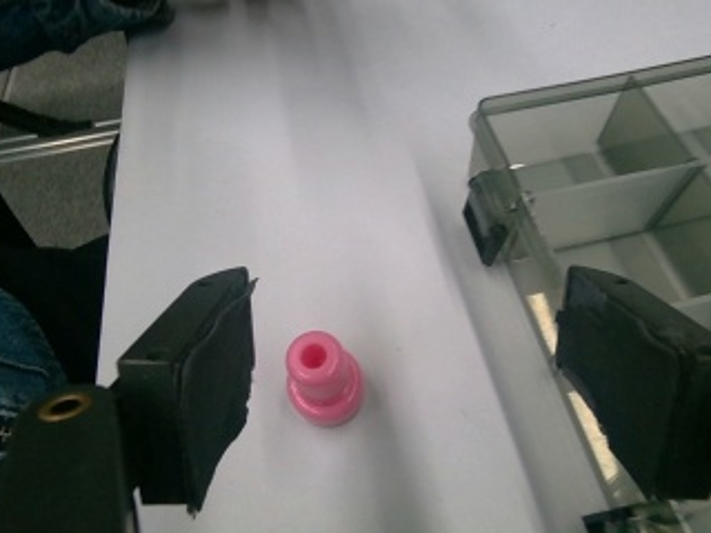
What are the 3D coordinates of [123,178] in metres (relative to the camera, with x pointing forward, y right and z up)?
(0.236, -0.112, 0.043)

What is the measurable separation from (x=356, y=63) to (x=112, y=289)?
0.171 m

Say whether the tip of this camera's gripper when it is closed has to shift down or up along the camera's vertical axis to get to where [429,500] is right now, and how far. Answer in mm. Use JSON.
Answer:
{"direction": "down", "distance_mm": 69}

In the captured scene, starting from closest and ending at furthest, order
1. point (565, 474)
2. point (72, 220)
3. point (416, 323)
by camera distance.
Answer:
point (565, 474) → point (416, 323) → point (72, 220)

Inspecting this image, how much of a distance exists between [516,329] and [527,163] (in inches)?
3.21

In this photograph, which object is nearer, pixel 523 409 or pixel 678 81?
pixel 523 409

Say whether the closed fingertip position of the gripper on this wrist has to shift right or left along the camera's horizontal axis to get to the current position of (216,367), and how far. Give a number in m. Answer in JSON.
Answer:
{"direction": "left", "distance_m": 0.033}

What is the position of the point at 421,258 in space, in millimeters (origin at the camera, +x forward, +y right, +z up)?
(201, 27, 3)

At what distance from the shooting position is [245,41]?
281mm

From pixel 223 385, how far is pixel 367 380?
103 millimetres

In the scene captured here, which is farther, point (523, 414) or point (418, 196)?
point (418, 196)

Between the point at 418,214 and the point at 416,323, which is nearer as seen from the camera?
the point at 416,323

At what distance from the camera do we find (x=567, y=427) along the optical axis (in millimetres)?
162

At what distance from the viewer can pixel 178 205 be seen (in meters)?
0.225

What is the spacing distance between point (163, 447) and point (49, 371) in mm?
244

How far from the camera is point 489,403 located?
16.9cm

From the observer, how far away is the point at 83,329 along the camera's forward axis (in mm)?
300

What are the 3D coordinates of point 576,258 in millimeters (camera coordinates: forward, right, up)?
(194, 90, 3)

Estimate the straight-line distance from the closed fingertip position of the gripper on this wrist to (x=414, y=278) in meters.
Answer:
0.085

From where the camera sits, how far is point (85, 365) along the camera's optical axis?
29.0 centimetres

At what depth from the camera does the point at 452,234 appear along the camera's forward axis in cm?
20.6

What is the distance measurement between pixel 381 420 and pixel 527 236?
8.1 cm

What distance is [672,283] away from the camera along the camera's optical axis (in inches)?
7.30

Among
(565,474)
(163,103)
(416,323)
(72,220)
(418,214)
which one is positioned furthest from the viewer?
(72,220)

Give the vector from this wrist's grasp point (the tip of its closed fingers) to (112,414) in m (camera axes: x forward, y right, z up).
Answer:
(-0.049, -0.043, -0.013)

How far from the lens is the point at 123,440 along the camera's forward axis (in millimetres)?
61

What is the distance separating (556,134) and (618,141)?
26mm
